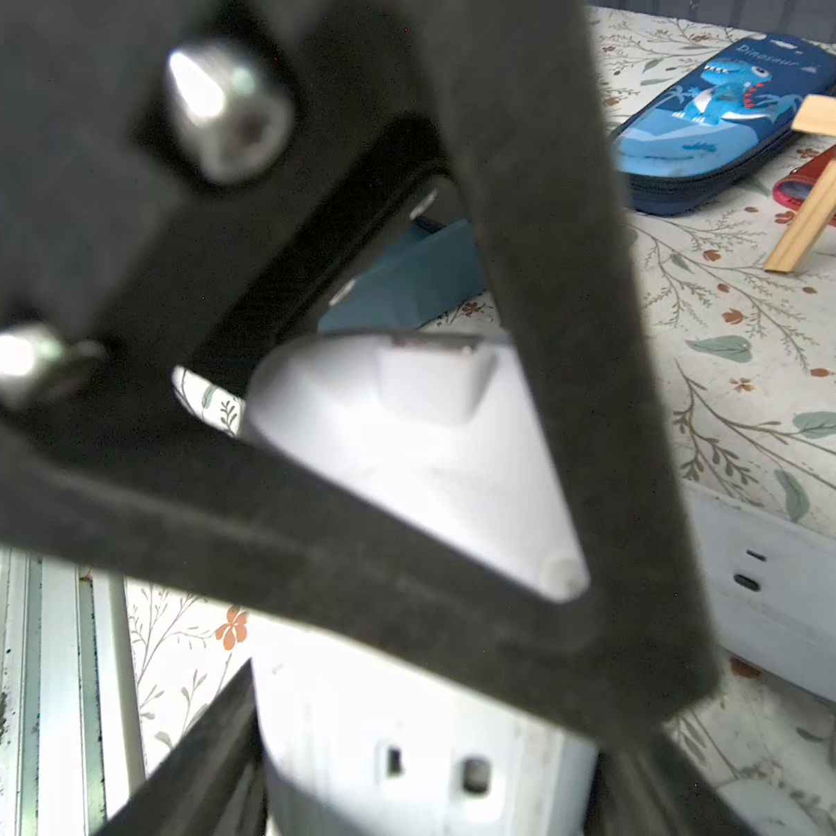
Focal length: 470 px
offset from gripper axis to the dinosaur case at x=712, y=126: right 199 millimeters, up 108 millimeters
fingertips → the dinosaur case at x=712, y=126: 393 millimeters
